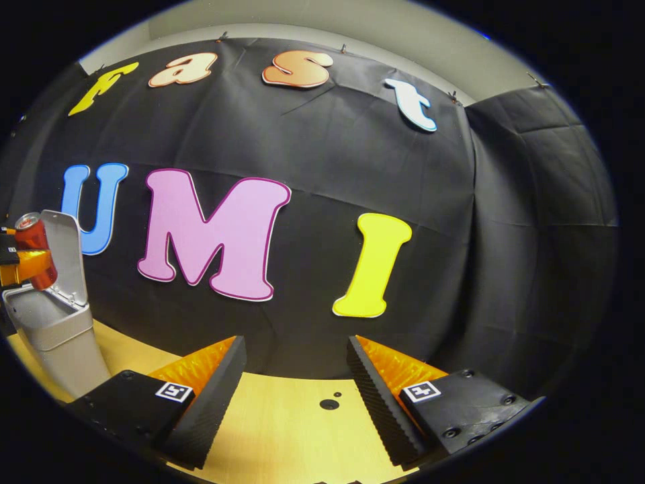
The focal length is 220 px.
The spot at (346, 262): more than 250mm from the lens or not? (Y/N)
Y
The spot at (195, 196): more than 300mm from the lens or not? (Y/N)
Y
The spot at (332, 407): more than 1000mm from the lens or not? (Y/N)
N
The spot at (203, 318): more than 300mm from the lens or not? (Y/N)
Y
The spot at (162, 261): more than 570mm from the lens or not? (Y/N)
N
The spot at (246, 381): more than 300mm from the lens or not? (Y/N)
Y
